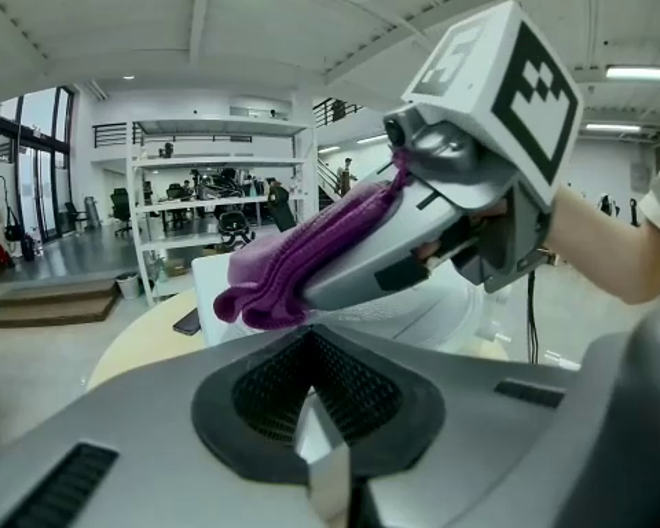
Input: Looking at this photo, what's the depth of the cloth @ [293, 270]? [m]
Output: 0.13
Input: depth of the point at [426, 124]
[m]
Output: 0.11
Input: i need the depth for the point at [135, 156]
[m]
Output: 4.48
Input: how far is the cloth @ [293, 270] from the point at [404, 76] in real life
[m]
Output: 3.83
Input: I'd like to know the distance between the point at [426, 124] and the point at [208, 129]. [m]
Output: 2.63
Input: Is the point at [278, 59] or is the point at [404, 76] the farther one from the camera?
Output: point at [404, 76]
